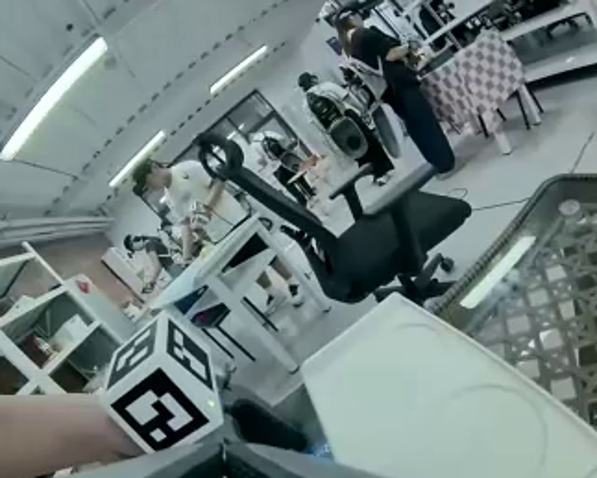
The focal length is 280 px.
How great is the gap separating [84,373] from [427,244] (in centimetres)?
278.8

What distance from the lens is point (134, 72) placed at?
2.751 metres

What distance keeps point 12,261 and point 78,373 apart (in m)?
1.200

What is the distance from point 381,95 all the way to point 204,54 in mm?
2907

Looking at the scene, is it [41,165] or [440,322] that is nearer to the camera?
[440,322]

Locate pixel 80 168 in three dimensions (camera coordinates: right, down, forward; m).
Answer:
(-2.991, -1.174, 3.250)

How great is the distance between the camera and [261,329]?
4.555ft

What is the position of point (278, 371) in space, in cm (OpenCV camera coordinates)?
(-9.9, 80.2, 156.9)

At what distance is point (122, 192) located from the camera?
424.3 cm

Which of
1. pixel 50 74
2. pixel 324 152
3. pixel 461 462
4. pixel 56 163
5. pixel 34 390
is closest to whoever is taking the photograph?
pixel 461 462

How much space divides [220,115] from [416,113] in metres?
3.835

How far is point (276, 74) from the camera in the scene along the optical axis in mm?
5150

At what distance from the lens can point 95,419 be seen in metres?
0.143

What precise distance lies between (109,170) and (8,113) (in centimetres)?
227.5

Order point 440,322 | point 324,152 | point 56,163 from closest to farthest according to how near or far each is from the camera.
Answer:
point 440,322
point 56,163
point 324,152

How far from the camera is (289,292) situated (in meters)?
2.410

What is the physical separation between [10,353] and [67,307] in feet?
3.393

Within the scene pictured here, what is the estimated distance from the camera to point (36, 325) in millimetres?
1687

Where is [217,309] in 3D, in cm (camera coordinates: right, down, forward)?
(-54.5, 47.0, 179.2)

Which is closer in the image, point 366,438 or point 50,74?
point 366,438

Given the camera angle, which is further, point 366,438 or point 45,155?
point 45,155

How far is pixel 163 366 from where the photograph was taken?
0.139 meters

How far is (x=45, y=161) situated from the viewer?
95.63 inches
